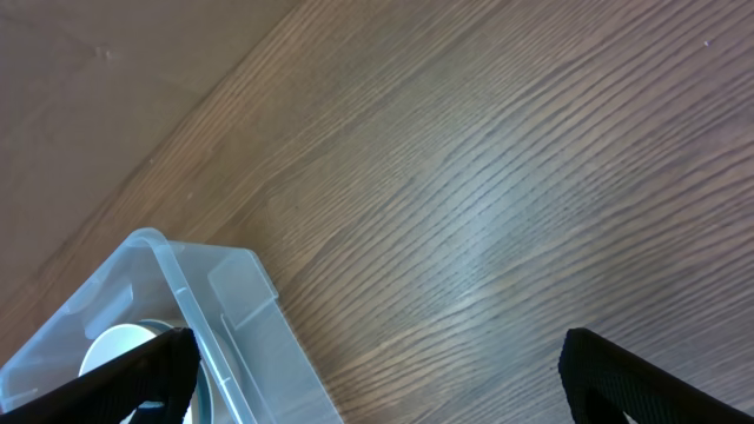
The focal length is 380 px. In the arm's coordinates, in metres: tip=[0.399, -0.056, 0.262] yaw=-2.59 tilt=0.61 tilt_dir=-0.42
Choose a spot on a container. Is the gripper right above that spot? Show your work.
Container: pixel (268, 389)
Where the gripper would land: (484, 267)
Error right in the picture ≈ -0.238 m
Error up in the picture ≈ -0.144 m
Picture right, in the arm's axes = (cos(yaw), sin(yaw)) = (cos(-2.59), sin(-2.59)) = (-0.852, -0.524)
Picture up, in the arm's axes = (-sin(yaw), cos(yaw)) = (0.524, -0.852)
Move = error right * picture right + error up * picture up = -0.238 * (-0.852, -0.524) + (-0.144) * (0.524, -0.852) = (0.127, 0.247) m
New position = tip + move = (0.399, -0.056) + (0.127, 0.247) = (0.526, 0.191) m
Distance to move = sqrt(0.127^2 + 0.247^2) = 0.278 m
Lined up (within 0.02 m)? 0.278 >= 0.02, so no
